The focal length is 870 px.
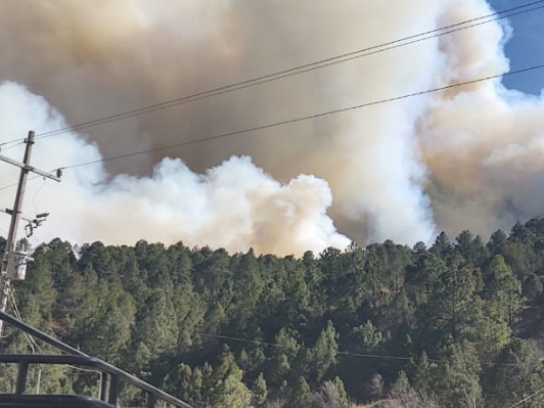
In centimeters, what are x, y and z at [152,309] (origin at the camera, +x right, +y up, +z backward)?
(-742, -655, -5400)

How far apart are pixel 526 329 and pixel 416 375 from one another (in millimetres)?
7457

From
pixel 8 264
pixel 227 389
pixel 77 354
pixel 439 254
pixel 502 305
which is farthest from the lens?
pixel 439 254

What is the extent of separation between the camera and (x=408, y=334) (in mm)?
50450

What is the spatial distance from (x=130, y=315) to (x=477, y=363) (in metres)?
21.7

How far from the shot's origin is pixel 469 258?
195 feet

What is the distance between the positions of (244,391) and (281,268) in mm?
27024

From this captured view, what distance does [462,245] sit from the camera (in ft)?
216

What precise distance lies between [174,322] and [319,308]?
31.1 ft

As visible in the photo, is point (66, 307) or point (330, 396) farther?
point (66, 307)

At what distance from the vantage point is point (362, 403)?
1876 inches

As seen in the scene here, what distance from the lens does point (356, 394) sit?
49162mm

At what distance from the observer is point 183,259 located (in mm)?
73339

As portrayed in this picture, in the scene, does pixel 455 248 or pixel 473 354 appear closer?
pixel 473 354

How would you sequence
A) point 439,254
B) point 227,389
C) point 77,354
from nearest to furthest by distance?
point 77,354
point 227,389
point 439,254

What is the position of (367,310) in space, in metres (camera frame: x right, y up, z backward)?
(6.11, -6.81, -55.92)

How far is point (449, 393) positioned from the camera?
40069 mm

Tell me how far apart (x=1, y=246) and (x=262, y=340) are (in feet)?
69.4

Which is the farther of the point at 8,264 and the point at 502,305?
the point at 502,305

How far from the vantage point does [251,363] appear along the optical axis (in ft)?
168

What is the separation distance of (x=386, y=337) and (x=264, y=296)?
9.39m

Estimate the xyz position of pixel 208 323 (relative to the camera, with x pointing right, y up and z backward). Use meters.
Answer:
(-4.15, -7.74, -56.27)

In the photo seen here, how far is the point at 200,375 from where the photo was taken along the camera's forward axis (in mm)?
46965
